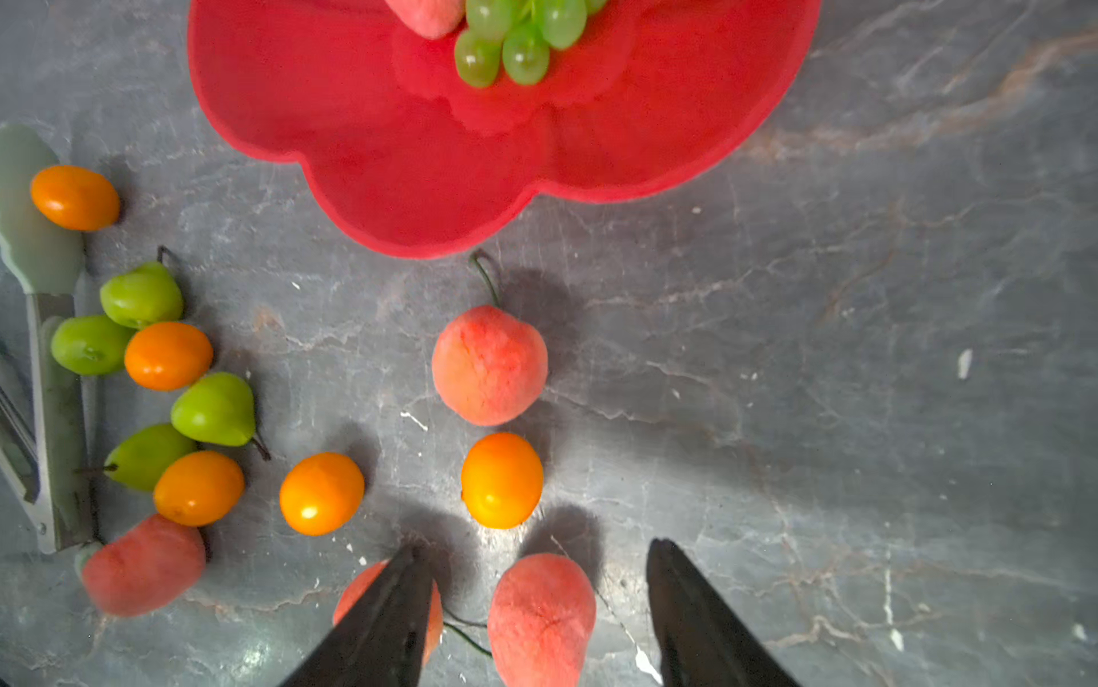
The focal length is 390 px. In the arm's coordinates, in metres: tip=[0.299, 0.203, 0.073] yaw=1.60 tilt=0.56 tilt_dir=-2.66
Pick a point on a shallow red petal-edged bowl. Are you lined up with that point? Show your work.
Shallow red petal-edged bowl: at (425, 156)
Going straight down, the gripper lands at: (583, 480)
Offset right in the image ≈ -0.060 m
Offset up in the image ≈ 0.123 m
Image right, in the arm's axes = (cos(yaw), sin(yaw)) = (cos(1.60), sin(1.60)) = (-0.029, 1.000)
Image up, in the arm's axes = (-sin(yaw), cos(yaw)) = (-1.000, -0.029)
Move = offset right × image right + offset up × image up = -0.060 × (-0.029, 1.000) + 0.123 × (-1.000, -0.029) = (-0.121, -0.064) m
New position = tip + move = (0.299, 0.203) + (-0.121, -0.064) = (0.178, 0.139) m
Length of the move = √((-0.121)² + (-0.064)²) = 0.137 m
Lined up (within 0.02 m)? 0.137 ≥ 0.02, so no
